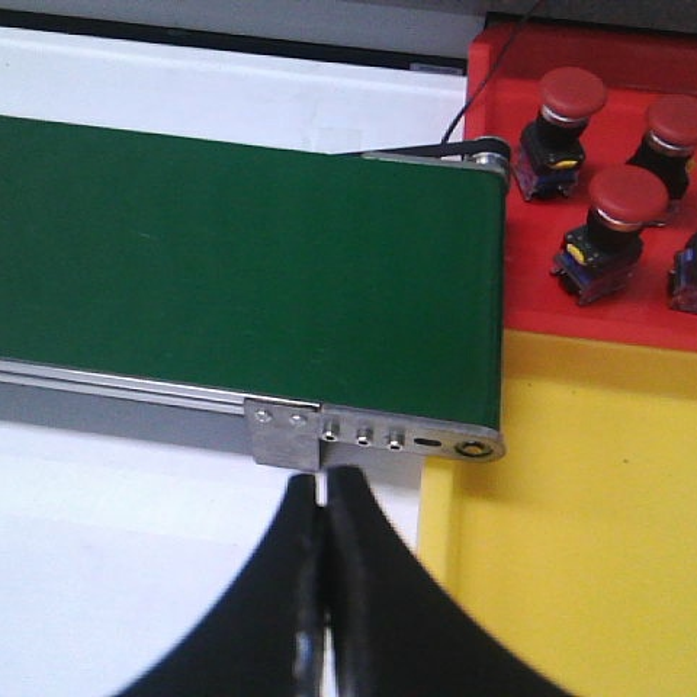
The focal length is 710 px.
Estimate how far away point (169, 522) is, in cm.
35.1
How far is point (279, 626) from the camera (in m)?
0.071
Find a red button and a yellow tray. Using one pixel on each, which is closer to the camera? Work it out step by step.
Red button: at (574, 93), depth ≈ 39.8 cm
Yellow tray: at (619, 551), depth ≈ 33.9 cm
Comparison: 33.9 < 39.8
Closer: yellow tray
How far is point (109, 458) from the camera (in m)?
0.368
